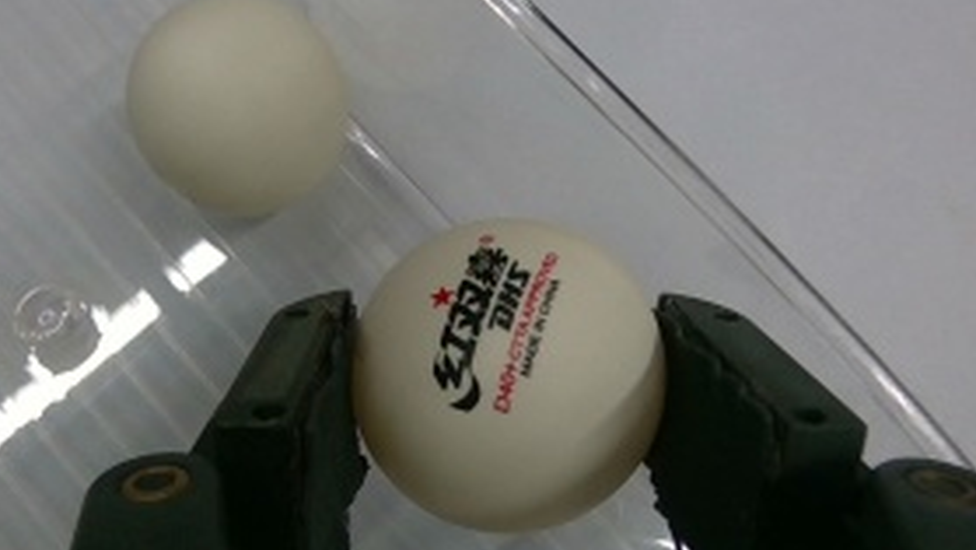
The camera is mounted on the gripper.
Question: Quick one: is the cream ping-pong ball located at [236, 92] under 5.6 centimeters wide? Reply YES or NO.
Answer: YES

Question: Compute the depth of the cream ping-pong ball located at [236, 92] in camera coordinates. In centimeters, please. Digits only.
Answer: 12.2

